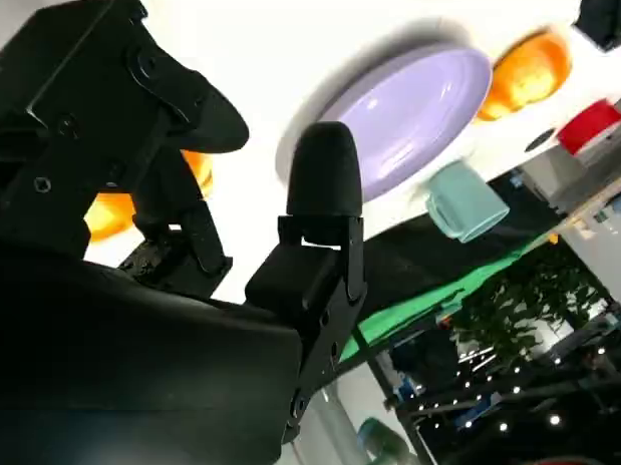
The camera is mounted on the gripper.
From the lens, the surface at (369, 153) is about 385mm away.
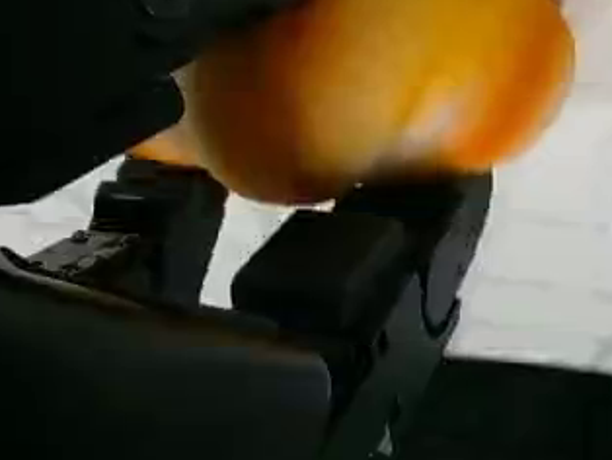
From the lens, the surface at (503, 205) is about 255mm away.
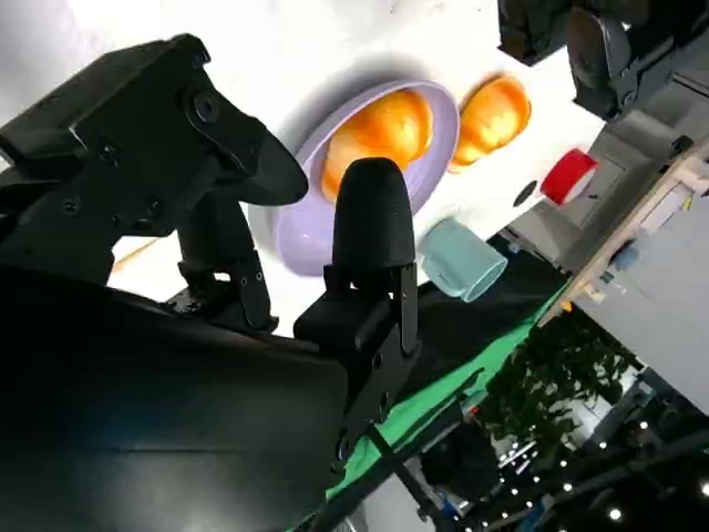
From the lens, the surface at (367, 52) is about 282mm away.
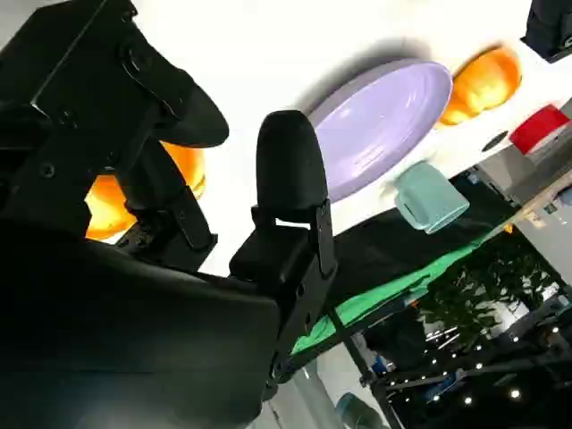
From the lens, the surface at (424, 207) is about 524mm away.
